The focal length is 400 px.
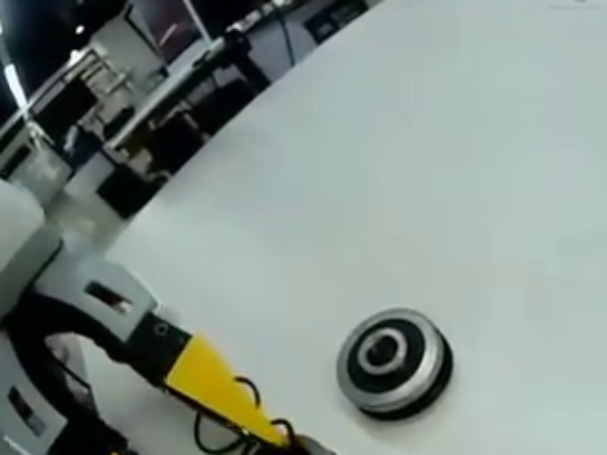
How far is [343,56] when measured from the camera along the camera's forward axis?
21.73 inches

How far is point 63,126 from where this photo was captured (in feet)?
10.389

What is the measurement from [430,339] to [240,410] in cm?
7.1

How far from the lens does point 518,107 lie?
0.780ft

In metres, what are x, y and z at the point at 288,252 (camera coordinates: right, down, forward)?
(-0.010, 0.016, 0.260)

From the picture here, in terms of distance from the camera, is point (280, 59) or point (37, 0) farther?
point (37, 0)

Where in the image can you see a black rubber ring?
(349, 375)

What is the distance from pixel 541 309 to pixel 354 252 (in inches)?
4.34

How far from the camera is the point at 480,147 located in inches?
9.01

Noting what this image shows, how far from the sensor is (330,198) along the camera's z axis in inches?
10.98

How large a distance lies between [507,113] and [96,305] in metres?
0.262

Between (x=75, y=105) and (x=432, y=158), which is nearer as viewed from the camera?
(x=432, y=158)

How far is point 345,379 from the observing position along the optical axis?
0.465ft

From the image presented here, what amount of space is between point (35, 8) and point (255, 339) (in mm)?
4558

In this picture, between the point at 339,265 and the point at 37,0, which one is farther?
the point at 37,0

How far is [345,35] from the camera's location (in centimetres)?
66.6

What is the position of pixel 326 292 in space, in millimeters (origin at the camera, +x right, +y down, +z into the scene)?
(12, 34, 212)

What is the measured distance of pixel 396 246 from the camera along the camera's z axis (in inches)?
8.17
